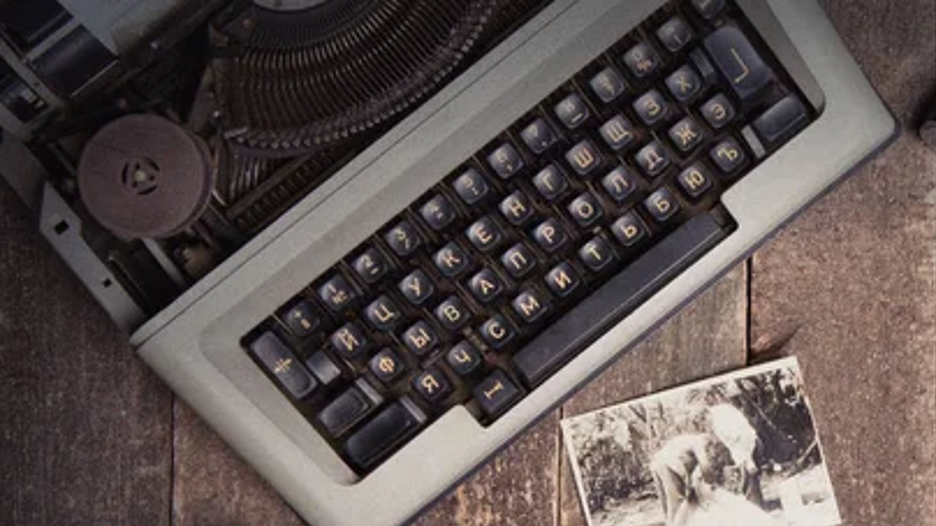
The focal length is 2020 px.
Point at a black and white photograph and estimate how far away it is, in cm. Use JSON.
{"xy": [700, 473], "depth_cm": 100.2}
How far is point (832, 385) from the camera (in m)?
1.01
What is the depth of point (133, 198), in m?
0.86
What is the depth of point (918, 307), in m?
1.01
